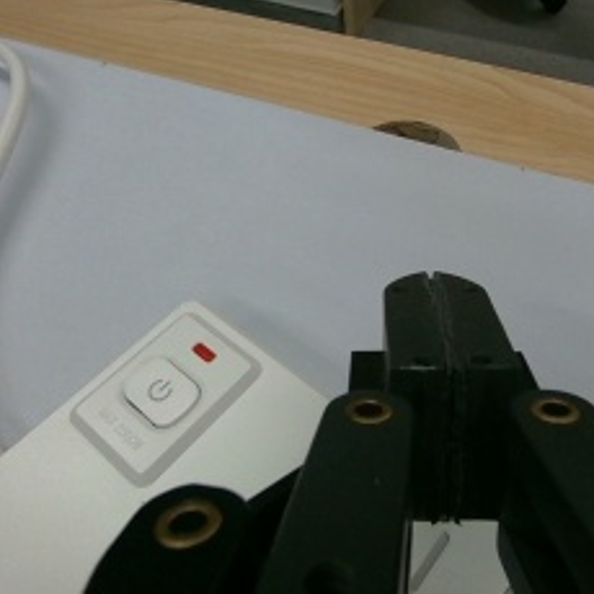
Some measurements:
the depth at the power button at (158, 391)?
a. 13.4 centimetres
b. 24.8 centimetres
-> a
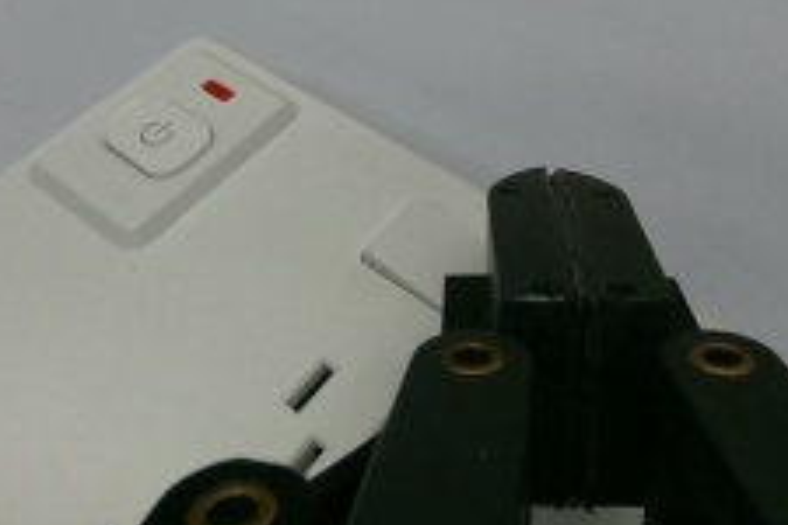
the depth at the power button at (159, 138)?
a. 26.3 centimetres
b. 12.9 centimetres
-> b
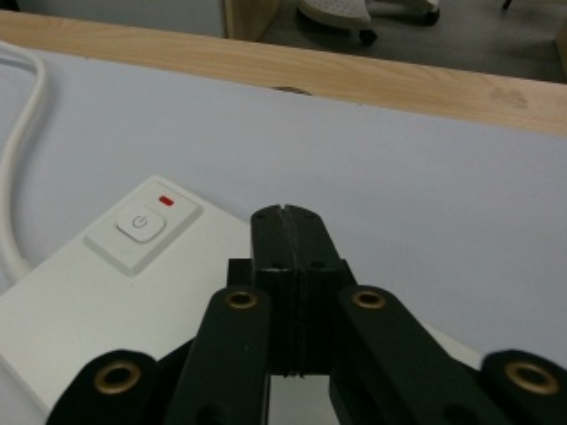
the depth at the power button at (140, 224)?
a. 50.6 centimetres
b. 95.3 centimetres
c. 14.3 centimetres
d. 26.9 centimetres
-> c
